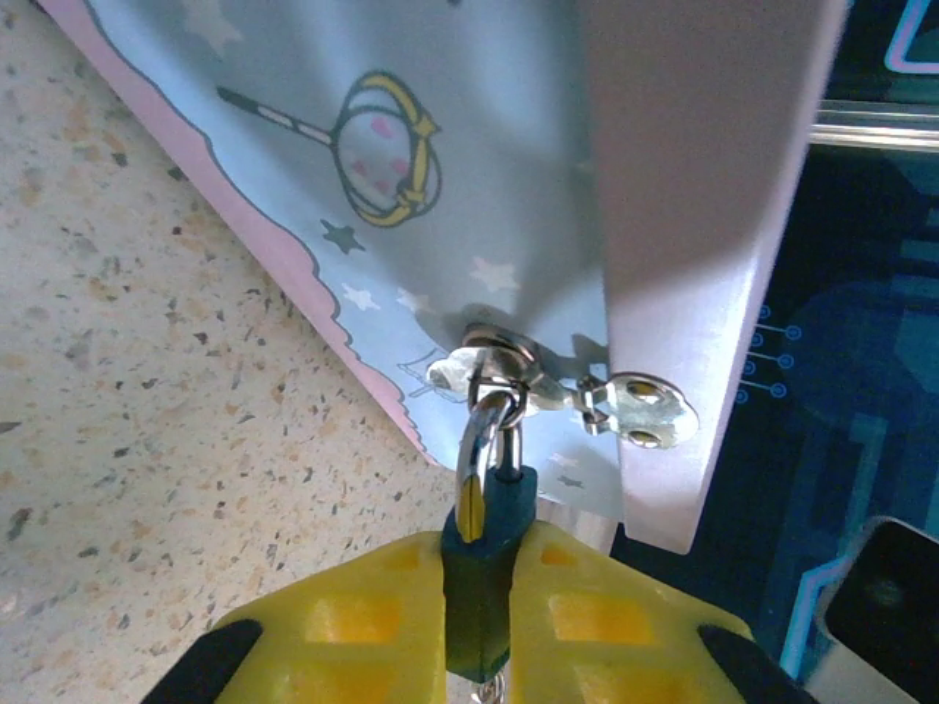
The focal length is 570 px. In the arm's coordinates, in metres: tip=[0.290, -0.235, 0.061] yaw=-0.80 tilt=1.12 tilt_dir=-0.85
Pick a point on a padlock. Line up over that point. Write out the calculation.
Padlock: at (484, 563)
Spot straight below the gripper: (250, 468)
Offset right in the picture ≈ -0.008 m, after correcting for the viewing angle (in raw pixels, the point is right of the landing spot)
Offset up in the picture ≈ 0.009 m, after correcting for the viewing angle (in raw pixels, the point is below the landing spot)
Picture right, in the arm's axes = (cos(yaw), sin(yaw)) = (cos(-0.80), sin(-0.80)) = (0.697, -0.717)
Picture up, in the arm's axes = (-sin(yaw), cos(yaw)) = (0.717, 0.697)
Move = offset right × picture right + offset up × picture up = -0.008 × (0.697, -0.717) + 0.009 × (0.717, 0.697) = (0.001, 0.012) m
Goal = tip + move = (0.290, -0.235) + (0.001, 0.012) = (0.291, -0.223) m
Distance to move = √(0.001² + 0.012²) = 0.012 m
Lined up before moving (within 0.02 m)? 0.012 < 0.02, so yes
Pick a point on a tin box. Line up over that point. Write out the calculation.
Tin box: at (484, 176)
Spot straight below the gripper: (250, 468)
Offset right in the picture ≈ -0.003 m
Offset up in the picture ≈ 0.061 m
Picture right, in the arm's axes = (cos(yaw), sin(yaw)) = (cos(-0.80), sin(-0.80)) = (0.697, -0.717)
Picture up, in the arm's axes = (-sin(yaw), cos(yaw)) = (0.717, 0.697)
Move = offset right × picture right + offset up × picture up = -0.003 × (0.697, -0.717) + 0.061 × (0.717, 0.697) = (0.042, 0.045) m
Goal = tip + move = (0.290, -0.235) + (0.042, 0.045) = (0.332, -0.190) m
Distance to move = √(0.042² + 0.045²) = 0.062 m
Lined up before moving (within 0.02 m)? 0.062 ≥ 0.02, so no
